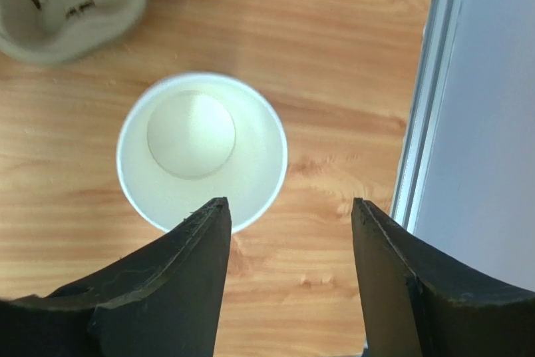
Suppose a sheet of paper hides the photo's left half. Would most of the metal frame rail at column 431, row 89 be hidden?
no

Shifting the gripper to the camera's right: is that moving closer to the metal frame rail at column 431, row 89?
yes

